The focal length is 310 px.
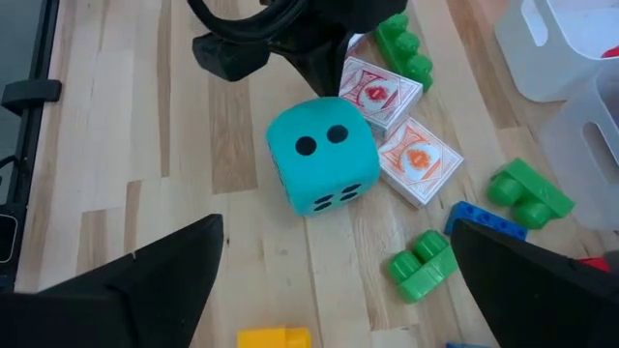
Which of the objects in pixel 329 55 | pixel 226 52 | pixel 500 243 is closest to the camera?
pixel 500 243

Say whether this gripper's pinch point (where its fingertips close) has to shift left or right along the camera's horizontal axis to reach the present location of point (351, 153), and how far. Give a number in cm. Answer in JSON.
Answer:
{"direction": "right", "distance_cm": 2.2}

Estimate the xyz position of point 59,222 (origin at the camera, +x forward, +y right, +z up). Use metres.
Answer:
(0.308, -0.248, -0.047)

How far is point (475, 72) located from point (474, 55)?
0.024 metres

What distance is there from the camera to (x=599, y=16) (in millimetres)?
390

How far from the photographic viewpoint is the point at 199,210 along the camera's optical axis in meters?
0.313

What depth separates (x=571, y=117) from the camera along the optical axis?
298mm

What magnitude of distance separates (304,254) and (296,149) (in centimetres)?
10.8

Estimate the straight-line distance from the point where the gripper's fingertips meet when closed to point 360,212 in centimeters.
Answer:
20.8

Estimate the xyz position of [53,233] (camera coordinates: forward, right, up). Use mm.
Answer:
(304, -250, -56)

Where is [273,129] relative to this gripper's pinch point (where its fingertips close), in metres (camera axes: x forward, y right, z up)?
(0.147, -0.041, 0.056)

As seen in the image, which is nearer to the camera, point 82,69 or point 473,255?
point 473,255

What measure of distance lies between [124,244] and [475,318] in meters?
0.335

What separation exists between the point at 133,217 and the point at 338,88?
0.769 ft

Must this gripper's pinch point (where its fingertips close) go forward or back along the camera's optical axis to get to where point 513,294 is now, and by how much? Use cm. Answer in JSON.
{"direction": "back", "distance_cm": 3.0}

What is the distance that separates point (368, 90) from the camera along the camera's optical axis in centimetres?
32.4

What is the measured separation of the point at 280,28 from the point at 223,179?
0.170 metres

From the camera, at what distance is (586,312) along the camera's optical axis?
61 mm

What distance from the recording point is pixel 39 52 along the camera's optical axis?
0.374 metres

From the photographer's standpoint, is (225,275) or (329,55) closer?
(329,55)

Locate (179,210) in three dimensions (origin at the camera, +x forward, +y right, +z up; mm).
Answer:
(313, -130, -34)

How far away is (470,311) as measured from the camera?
0.927ft

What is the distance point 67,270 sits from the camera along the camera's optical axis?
0.961ft

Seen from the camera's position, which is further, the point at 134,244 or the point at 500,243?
the point at 134,244

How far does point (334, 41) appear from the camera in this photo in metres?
0.248

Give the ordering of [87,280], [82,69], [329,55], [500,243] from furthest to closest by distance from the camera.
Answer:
1. [82,69]
2. [329,55]
3. [500,243]
4. [87,280]

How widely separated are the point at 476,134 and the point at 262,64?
255 millimetres
